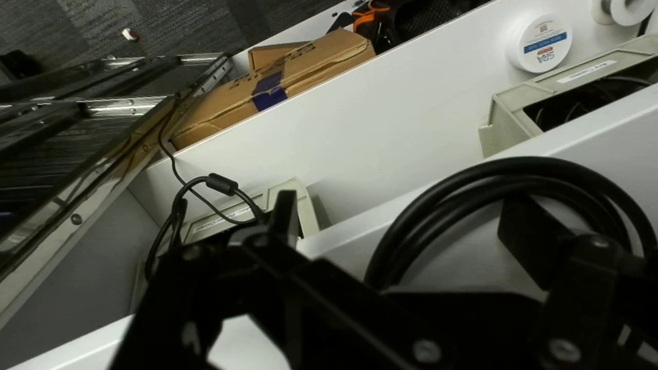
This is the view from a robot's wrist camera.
the surface at (x=107, y=300) depth estimate (cm):
36.6
the surface at (x=385, y=56) compared to the surface at (x=107, y=293), nearer:
surface at (x=107, y=293)
the surface at (x=101, y=222) vs the surface at (x=294, y=206) closest:
surface at (x=294, y=206)
3D dist the surface at (x=385, y=56) to the surface at (x=107, y=300) (cm):
39.1
the surface at (x=294, y=206) ↔ the surface at (x=303, y=93) distance (cm):
33.1
nearest pick (the surface at (x=303, y=93), the surface at (x=543, y=280)):
surface at (x=543, y=280)
line length the surface at (x=543, y=280) to the surface at (x=101, y=222) (cm):
42.3
